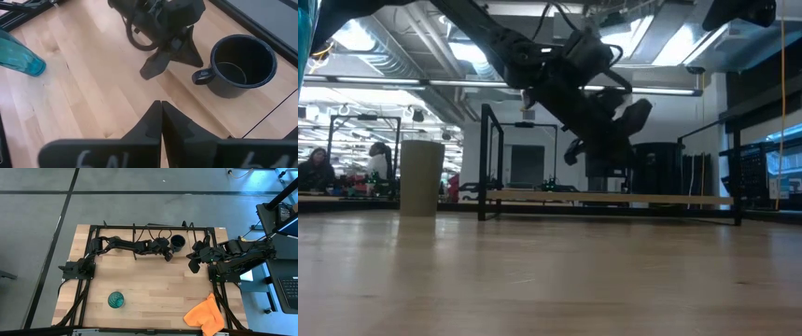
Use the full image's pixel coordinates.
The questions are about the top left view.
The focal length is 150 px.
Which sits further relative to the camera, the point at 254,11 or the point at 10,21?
the point at 10,21

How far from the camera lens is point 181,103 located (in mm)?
373

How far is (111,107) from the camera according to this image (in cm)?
39.5

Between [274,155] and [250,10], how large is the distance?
1.760 feet

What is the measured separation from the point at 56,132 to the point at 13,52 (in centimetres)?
22.7

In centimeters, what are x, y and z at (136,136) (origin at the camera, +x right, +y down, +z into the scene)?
(-0.5, 2.1, 6.0)

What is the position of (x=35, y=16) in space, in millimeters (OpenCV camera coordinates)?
(-434, -259, 573)

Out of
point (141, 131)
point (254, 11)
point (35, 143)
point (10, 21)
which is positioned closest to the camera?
point (141, 131)

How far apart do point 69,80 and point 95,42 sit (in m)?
0.145

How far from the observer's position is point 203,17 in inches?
16.04

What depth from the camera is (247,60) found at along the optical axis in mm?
310

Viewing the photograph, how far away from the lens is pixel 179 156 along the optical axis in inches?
2.63

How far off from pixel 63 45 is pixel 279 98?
604 millimetres

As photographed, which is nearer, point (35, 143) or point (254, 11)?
point (35, 143)

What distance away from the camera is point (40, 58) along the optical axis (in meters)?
0.461

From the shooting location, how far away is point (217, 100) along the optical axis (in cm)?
32.0

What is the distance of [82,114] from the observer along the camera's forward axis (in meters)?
0.399
